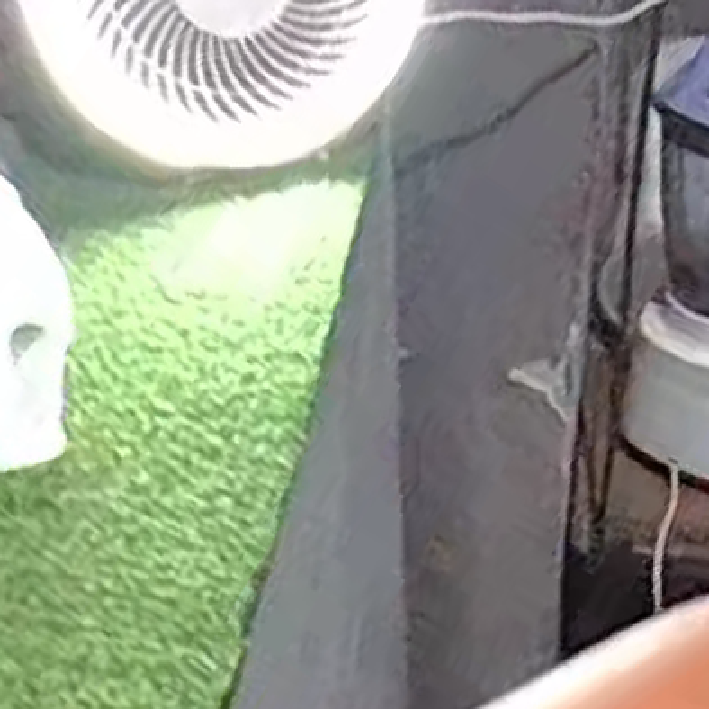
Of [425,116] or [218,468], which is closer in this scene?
[218,468]

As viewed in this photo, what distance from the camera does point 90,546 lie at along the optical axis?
0.505 m

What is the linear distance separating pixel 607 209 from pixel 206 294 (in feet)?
1.722

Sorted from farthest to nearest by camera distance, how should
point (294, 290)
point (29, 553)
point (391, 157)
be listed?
point (391, 157)
point (294, 290)
point (29, 553)

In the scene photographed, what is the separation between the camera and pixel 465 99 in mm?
969

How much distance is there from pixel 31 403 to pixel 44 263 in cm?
8.9

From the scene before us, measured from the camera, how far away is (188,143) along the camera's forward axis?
0.676 meters

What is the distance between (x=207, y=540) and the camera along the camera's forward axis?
50.2 centimetres

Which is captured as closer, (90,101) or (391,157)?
(90,101)

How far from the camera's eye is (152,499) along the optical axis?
0.522 meters

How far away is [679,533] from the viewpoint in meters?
1.241

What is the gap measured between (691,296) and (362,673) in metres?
0.430

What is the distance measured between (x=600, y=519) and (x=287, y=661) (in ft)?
1.004

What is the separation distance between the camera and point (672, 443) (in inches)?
48.26

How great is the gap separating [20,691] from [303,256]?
0.257m

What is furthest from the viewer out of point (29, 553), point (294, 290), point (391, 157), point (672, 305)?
point (672, 305)

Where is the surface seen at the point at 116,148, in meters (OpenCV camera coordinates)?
(-0.119, -0.103, 0.676)

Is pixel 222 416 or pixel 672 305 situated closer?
pixel 222 416

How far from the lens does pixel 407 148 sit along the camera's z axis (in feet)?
3.213

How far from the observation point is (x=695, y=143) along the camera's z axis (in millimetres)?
1021

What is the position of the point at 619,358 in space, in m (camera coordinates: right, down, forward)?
(0.232, 0.004, 1.169)

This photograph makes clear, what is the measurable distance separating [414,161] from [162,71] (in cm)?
34.6

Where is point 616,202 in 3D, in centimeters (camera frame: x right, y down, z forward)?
(20.8, -12.1, 106.2)
